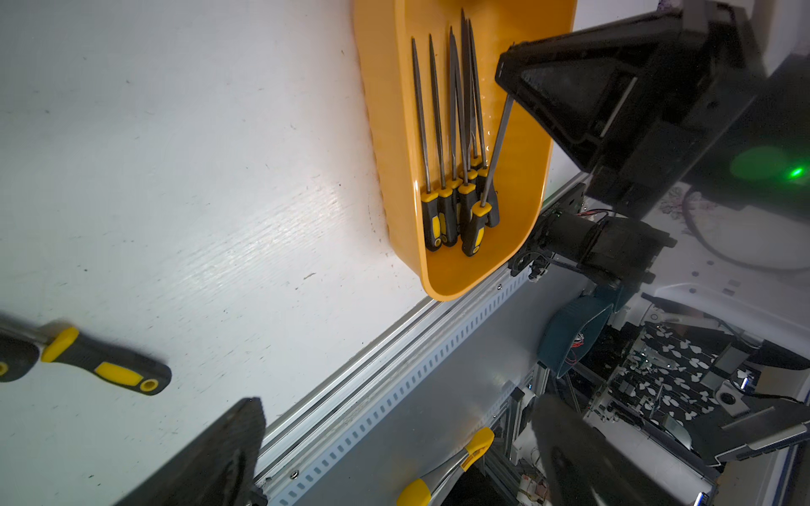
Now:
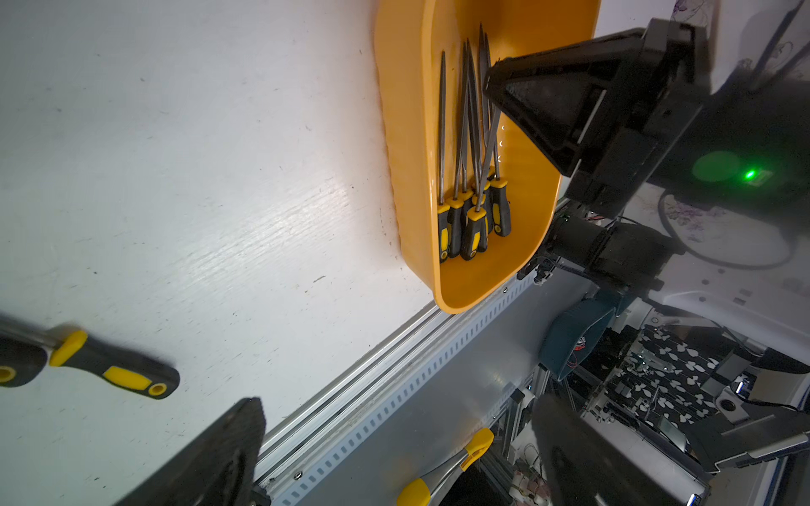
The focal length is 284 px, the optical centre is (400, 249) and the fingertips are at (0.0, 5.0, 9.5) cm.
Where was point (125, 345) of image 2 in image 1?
[117, 342]
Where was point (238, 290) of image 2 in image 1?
[228, 287]
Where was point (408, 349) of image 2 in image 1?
[402, 347]
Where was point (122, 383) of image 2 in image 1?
[114, 378]
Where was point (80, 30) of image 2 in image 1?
[68, 33]
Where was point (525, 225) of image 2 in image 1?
[513, 215]
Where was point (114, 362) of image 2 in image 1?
[106, 358]
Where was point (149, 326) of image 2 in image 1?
[139, 323]
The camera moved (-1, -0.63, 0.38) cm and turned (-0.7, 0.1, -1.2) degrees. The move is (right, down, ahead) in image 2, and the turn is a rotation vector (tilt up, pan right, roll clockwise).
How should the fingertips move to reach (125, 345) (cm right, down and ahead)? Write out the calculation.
Same point in image 1: (117, 342)
Lens distortion: small
Without the rotation = (117, 342) rotated by (0.7, -0.1, 1.2) degrees = (115, 332)
Parallax in y = 332 − 345 = -13 px
Pixels from centre = 332 − 249 = 83 px
Depth = (focal length × move down − pixels from centre × move ahead) / parallax = (284 × (-0.63) − 83 × 0.38) / (-13) = (-178.92 − 31.54) / (-13) = -210.46 / (-13) = 16.2 cm
Right of the camera ≈ -15.8 cm
Down from the camera ≈ 5.2 cm
From the fingertips = (right, down, depth) − fingertips = (-15.8, 5.2, 16.2) − (0.0, 5.0, 9.5) = (-15.8, 0.2, 6.7) cm
Would closing now pinch that exact spot? no
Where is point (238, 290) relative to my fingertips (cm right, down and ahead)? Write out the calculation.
Same point in image 1: (228, 287)
Lens distortion: small
Without the rotation = (228, 287) rotated by (0.7, -0.1, 1.2) degrees = (227, 280)
Parallax in x = 227 − 238 = -11 px
Pixels from centre = 227 − 400 = -173 px
Depth = (focal length × move right − pixels from centre × move ahead) / parallax = (284 × (-1) − (-173) × 0.38) / (-11) = (-284 − (-65.74)) / (-11) = -218.26 / (-11) = 19.8 cm
Right of the camera ≈ -11.4 cm
Down from the camera ≈ 2.7 cm
From the fingertips = (right, down, depth) − fingertips = (-11.4, 2.7, 19.8) − (0.0, 5.0, 9.5) = (-11.4, -2.3, 10.3) cm
Would closing now pinch that exact spot? no
